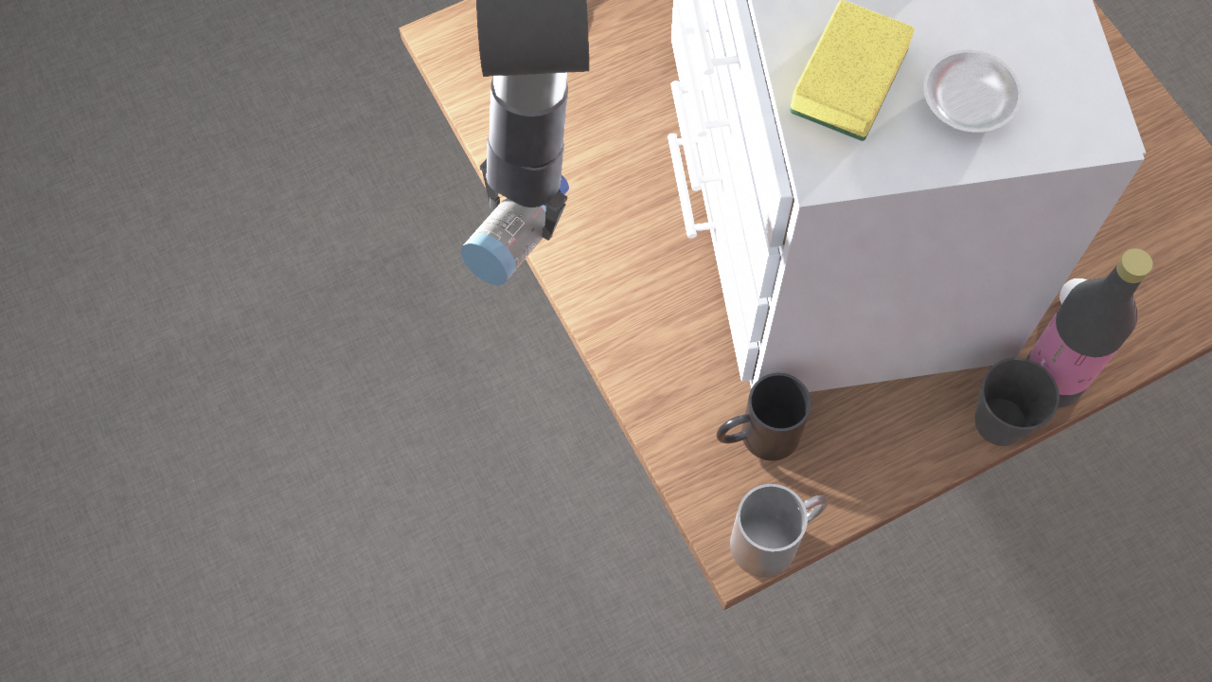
Q: Please give distance of the mug at (771,529) from the cup at (1015,401). I need it in meters. Leave out the unit.
A: 0.33
Q: What's the camera depth reading for the mug at (771,529), in meters? Leave out the unit.
A: 1.63
Q: How much distance lies between the bottle at (1091,327) and the spot at pixel (1100,296), point to point, in meters? Leave out the unit.
A: 0.04
Q: Depth reading at the cup at (1015,401), in meters? Leave out the unit.
A: 1.68
Q: How far away from the viewer does the bottle at (1091,327) sit, in meters? Leave out the unit.
A: 1.51
